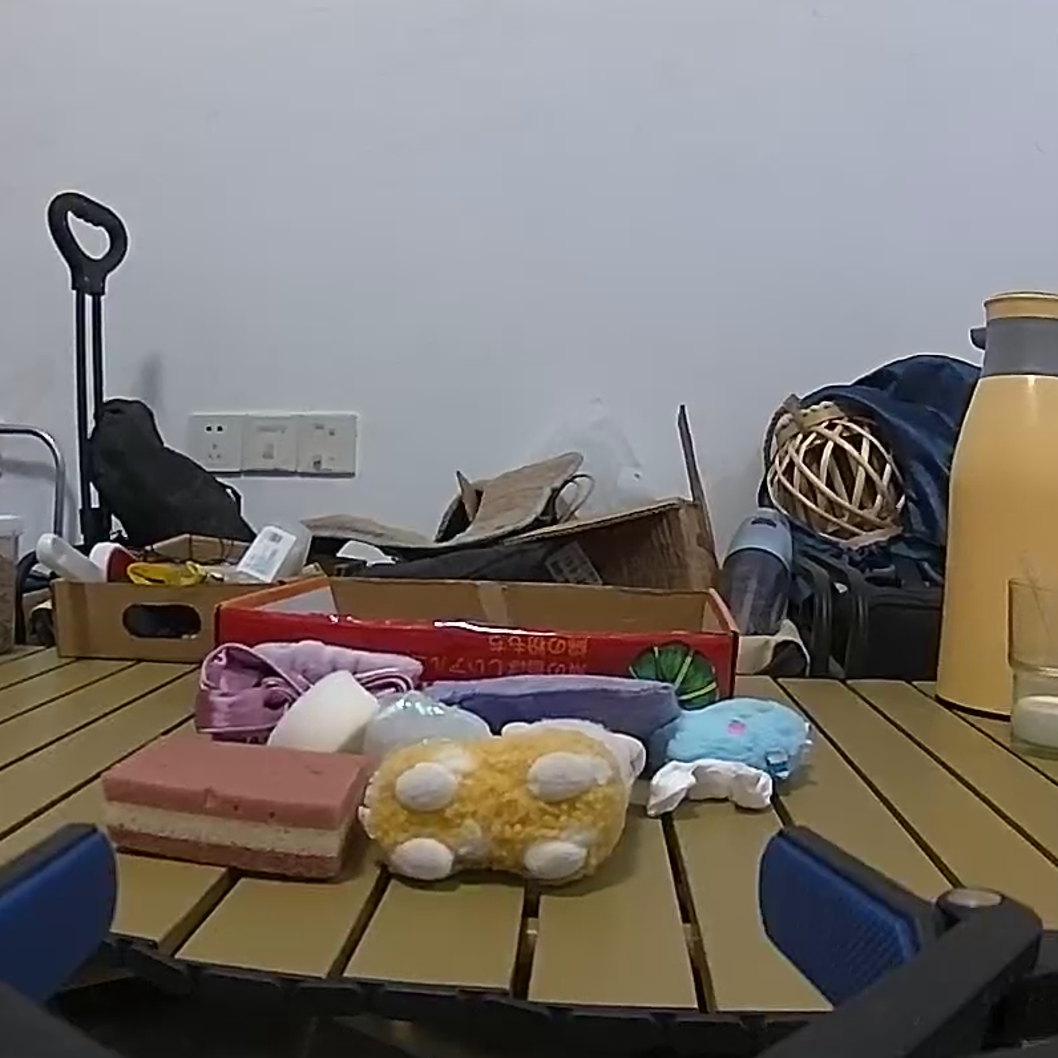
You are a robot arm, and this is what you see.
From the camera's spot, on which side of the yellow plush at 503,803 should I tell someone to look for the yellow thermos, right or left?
Right
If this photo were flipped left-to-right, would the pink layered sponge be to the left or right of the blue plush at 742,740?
Right
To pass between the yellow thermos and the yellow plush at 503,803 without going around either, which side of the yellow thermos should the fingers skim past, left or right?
Left
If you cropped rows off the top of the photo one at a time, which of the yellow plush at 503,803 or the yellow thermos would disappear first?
The yellow thermos
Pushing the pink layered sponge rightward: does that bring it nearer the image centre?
Yes
